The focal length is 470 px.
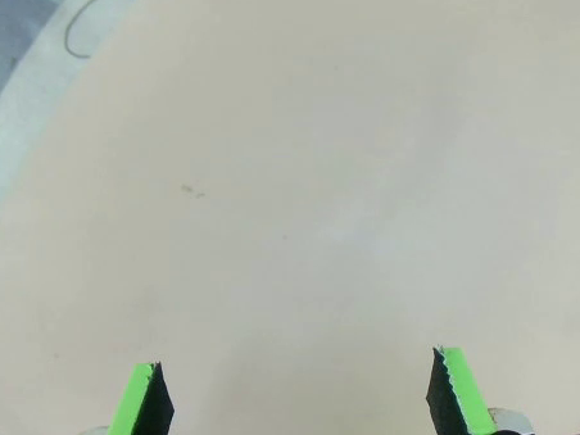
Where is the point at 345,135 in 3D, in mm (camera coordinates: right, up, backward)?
(45, 67, -374)

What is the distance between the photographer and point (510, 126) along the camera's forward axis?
1.174ft

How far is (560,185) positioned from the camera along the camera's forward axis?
344mm

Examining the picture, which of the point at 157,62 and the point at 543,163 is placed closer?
the point at 543,163

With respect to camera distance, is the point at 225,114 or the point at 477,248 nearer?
the point at 477,248

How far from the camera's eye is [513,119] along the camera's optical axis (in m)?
0.358

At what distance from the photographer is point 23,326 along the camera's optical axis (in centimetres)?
38.7

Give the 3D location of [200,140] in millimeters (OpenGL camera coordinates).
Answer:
(-76, 66, -390)

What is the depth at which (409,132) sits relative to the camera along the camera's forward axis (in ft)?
1.207

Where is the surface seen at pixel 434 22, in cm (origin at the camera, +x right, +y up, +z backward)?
(12.9, 17.7, -38.1)

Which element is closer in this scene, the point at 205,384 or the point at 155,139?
the point at 205,384

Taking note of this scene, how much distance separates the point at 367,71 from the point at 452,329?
0.223 metres

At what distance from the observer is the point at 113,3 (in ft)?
4.905

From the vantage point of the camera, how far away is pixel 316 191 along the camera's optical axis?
0.370 meters

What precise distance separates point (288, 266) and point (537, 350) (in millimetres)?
214

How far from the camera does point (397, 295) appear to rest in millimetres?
349

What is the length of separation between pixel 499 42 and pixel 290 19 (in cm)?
19.0

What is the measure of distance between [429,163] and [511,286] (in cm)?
11.9

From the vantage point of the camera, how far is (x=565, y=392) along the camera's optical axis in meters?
0.317

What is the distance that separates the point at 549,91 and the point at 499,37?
66 mm

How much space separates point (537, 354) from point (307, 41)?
12.92 inches
